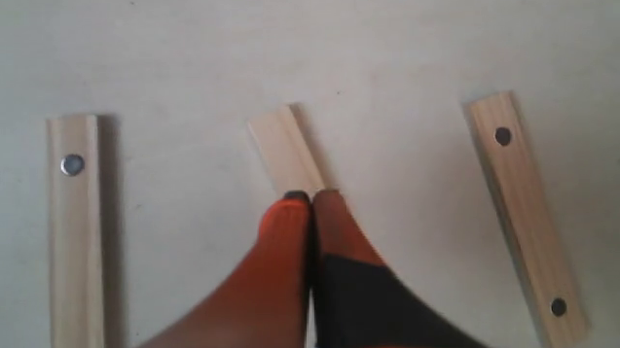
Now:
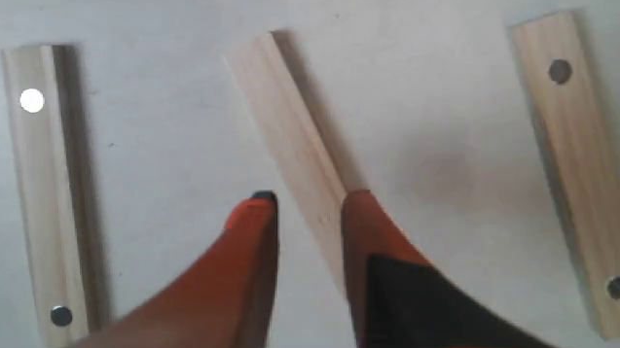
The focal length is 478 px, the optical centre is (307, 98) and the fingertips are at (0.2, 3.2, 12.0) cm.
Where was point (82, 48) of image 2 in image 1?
[120, 118]
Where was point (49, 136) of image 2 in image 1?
[85, 198]
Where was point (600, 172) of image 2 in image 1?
[537, 213]
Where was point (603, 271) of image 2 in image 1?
[547, 295]
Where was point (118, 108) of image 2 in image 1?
[148, 172]
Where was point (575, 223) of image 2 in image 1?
[523, 255]
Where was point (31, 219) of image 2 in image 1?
[59, 281]
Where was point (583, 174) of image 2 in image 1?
[526, 215]
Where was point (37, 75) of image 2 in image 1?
[80, 141]
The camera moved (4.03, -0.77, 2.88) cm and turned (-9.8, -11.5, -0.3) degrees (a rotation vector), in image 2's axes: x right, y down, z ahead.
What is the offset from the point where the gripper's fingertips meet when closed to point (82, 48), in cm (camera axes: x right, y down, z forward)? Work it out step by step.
Same point in image 1: (120, 118)
Lens distortion: small
Without the rotation = (120, 118) rotated by (9.8, 11.5, 0.3) degrees = (223, 36)
Shift in x = 223 − 82 = 141 px
Pixels from centre = 223 − 307 = -84 px
Depth = (focal length × move right − pixels from centre × move ahead) / shift = (478 × 4.03 − (-84) × 2.88) / 141 = (1926.34 − (-241.92)) / 141 = 2168.26 / 141 = 15.4 cm
Right of the camera = (x − centre x) × depth / focal length = (82 − 307) × 15.4 / 478 = -7.2 cm
Down from the camera = (y − centre y) × depth / focal length = (48 − 98) × 15.4 / 478 = -1.6 cm
Offset = (right, down, depth) − fingertips = (-7.2, -1.6, 15.4) − (0.2, 3.2, 12.0) = (-7.4, -4.8, 3.4) cm
Between the fingers? no
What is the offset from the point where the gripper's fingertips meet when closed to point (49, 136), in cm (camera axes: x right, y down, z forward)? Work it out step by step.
Same point in image 1: (85, 198)
Lens distortion: small
Without the rotation = (85, 198) rotated by (9.8, 11.5, 0.3) degrees = (196, 110)
Shift in x = 196 − 49 = 147 px
Pixels from centre = 196 − 307 = -111 px
Depth = (focal length × move right − pixels from centre × move ahead) / shift = (478 × 4.03 − (-111) × 2.88) / 147 = (1926.34 − (-319.68)) / 147 = 2246.02 / 147 = 15.3 cm
Right of the camera = (x − centre x) × depth / focal length = (49 − 307) × 15.3 / 478 = -8.3 cm
Down from the camera = (y − centre y) × depth / focal length = (136 − 98) × 15.3 / 478 = 1.2 cm
Offset = (right, down, depth) − fingertips = (-8.3, 1.2, 15.3) − (0.2, 3.2, 12.0) = (-8.5, -2.0, 3.3) cm
Between the fingers? no
